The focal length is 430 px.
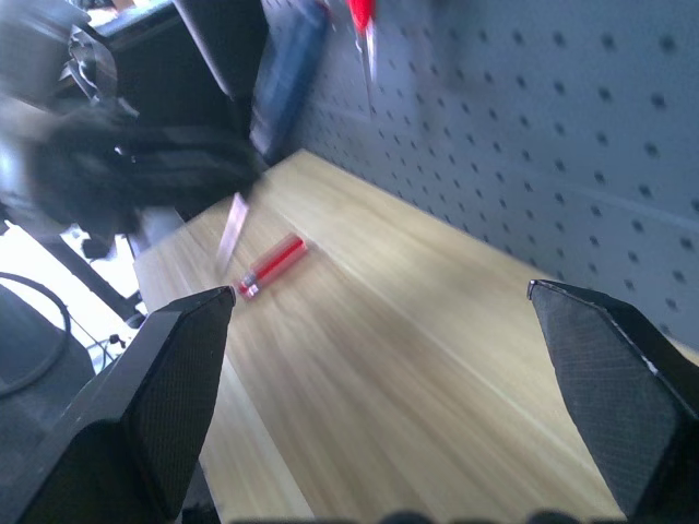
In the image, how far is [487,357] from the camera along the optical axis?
10.61 inches

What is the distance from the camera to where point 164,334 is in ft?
0.245

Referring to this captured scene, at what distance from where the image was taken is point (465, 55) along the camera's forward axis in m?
0.262

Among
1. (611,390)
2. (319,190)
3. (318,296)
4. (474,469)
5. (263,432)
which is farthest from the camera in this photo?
(319,190)

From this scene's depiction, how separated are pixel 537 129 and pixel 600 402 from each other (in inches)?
8.34

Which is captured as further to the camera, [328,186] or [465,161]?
[328,186]

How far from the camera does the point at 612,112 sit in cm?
20.6

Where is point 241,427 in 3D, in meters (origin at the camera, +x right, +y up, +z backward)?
(-0.072, -0.114, -0.295)

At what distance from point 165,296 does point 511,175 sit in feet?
1.160

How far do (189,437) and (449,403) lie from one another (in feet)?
0.685

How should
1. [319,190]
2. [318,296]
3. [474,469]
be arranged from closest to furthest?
[474,469], [318,296], [319,190]

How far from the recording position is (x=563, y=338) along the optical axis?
3.58 inches

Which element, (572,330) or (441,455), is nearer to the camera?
(572,330)

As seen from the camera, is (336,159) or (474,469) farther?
(336,159)

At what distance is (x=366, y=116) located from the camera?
413mm

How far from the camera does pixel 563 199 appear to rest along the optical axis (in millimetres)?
265

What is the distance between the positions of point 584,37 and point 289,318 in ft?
0.883

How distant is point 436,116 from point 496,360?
0.182 meters

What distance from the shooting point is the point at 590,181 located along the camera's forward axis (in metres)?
0.240

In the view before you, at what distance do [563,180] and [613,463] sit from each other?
0.218 m

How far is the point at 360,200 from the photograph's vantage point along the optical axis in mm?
437

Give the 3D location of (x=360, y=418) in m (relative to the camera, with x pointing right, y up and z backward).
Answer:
(0.009, -0.098, -0.269)

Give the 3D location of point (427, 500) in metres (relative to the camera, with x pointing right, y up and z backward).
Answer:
(0.043, -0.125, -0.224)
